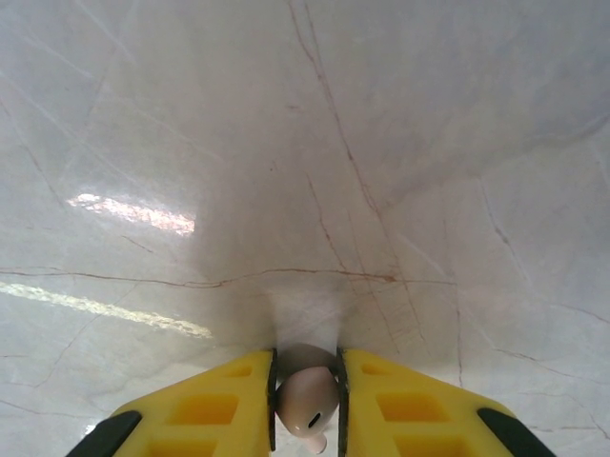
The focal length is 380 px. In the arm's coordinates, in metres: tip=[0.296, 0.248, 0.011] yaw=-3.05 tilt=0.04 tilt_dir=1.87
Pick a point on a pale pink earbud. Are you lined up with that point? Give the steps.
Pale pink earbud: pixel (307, 405)
Where the gripper would land: (306, 370)
Gap right in the picture ~ 0.000 m
Gap up in the picture ~ -0.002 m
Picture right, in the arm's axes = (cos(yaw), sin(yaw)) = (cos(-3.05), sin(-3.05)) = (-0.996, -0.091)
Picture up, in the arm's axes = (-sin(yaw), cos(yaw)) = (0.091, -0.996)
Move = gap right * picture right + gap up * picture up = 0.000 * (-0.996, -0.091) + (-0.002) * (0.091, -0.996) = (0.000, 0.002) m
Target = tip + move = (0.296, 0.248) + (0.000, 0.002) = (0.296, 0.250) m
Length of the move = sqrt(0.000**2 + 0.002**2) = 0.002 m
Lined up (within 0.02 m)? 0.002 < 0.02, so yes
